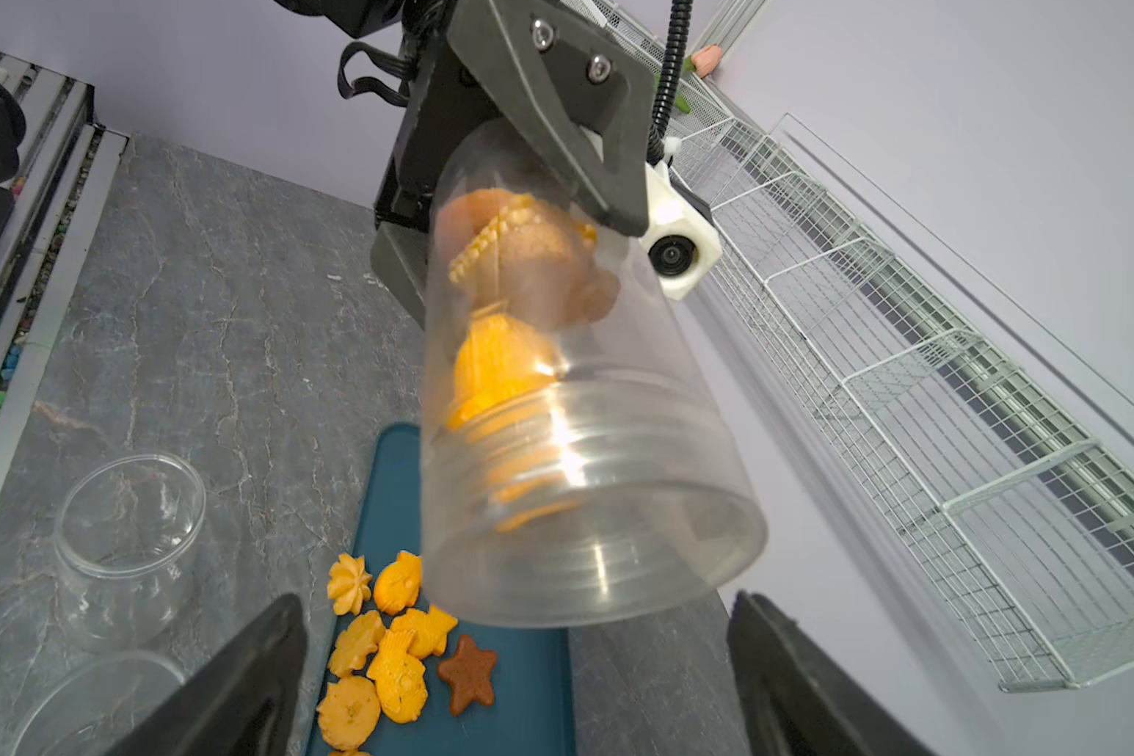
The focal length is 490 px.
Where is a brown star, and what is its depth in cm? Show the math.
Pixel: (464, 669)
Opposite edges: (443, 680), (495, 664)
Size in the image = √((495 − 443)² + (680 − 664)²) = 54 px
Actual size ≈ 4.5 cm
Depth = focal length × actual size ÷ size in the image = 490 × 4.5 ÷ 54 = 40.8 cm
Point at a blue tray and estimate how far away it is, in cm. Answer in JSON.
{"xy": [494, 751], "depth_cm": 38.6}
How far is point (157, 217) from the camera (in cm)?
52.6
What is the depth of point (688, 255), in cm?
21.1
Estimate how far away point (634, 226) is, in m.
0.116
